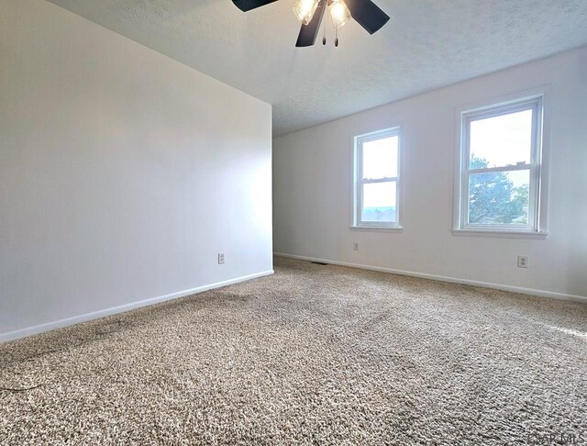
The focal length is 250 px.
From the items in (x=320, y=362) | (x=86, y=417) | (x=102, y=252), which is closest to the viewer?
(x=86, y=417)

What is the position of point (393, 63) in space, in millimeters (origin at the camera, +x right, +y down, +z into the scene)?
(981, -1568, 2496)

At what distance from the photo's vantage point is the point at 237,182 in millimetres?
3049

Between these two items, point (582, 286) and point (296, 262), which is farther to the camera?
point (296, 262)

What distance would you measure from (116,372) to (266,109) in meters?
3.13

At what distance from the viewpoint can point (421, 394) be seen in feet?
3.74

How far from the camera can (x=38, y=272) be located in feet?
5.71

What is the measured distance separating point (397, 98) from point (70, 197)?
3.60 m

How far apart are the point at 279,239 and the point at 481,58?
3.86 m

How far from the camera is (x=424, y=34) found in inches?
81.6

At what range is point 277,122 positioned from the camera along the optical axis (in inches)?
163

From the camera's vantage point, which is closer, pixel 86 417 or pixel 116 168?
pixel 86 417

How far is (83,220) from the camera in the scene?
1925 mm

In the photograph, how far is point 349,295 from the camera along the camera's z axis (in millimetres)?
2529

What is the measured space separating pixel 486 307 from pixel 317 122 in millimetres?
3336

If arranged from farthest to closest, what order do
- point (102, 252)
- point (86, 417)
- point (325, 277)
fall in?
point (325, 277) > point (102, 252) > point (86, 417)

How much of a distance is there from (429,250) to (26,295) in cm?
382

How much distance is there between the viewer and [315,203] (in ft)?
14.4

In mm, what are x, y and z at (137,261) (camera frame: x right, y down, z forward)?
(-1369, 333, 2217)

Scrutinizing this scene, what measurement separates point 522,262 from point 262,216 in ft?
9.55

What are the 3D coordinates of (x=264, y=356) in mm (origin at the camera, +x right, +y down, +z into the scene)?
(-165, 761, 1443)

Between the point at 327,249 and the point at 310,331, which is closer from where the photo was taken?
the point at 310,331

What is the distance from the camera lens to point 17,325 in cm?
168
